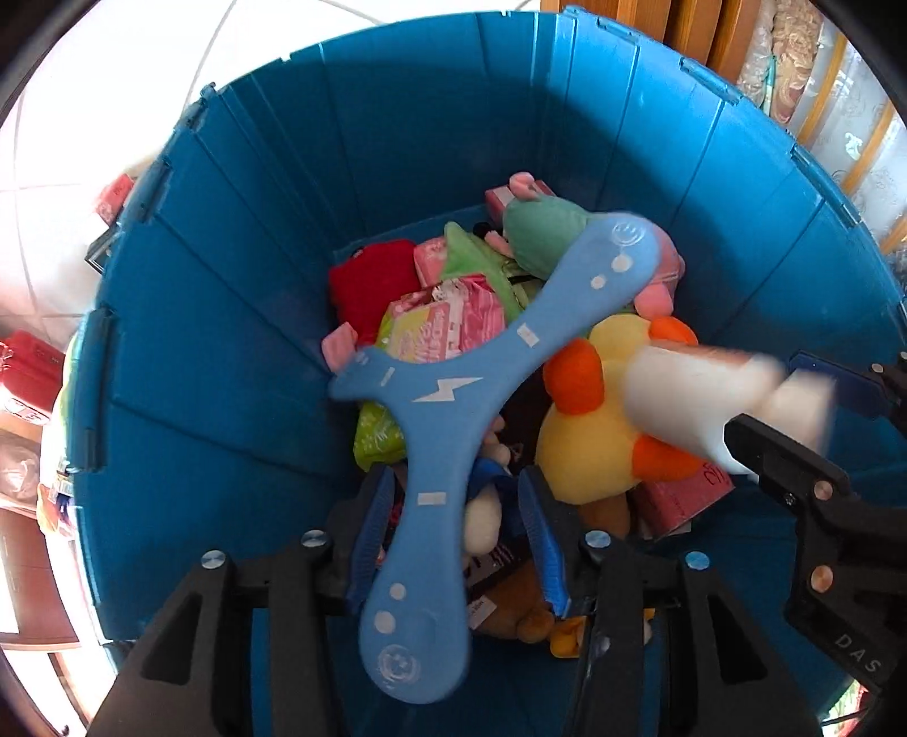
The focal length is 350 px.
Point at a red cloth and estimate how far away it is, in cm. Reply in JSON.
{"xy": [379, 275], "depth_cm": 33.0}
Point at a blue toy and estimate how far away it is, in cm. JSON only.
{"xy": [414, 633], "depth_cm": 11.5}
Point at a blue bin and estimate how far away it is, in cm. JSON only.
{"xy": [209, 436], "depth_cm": 12.5}
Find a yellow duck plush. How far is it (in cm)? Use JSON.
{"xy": [590, 454], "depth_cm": 18.5}
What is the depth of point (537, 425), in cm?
24.0
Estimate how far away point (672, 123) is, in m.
0.184
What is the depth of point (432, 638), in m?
0.112
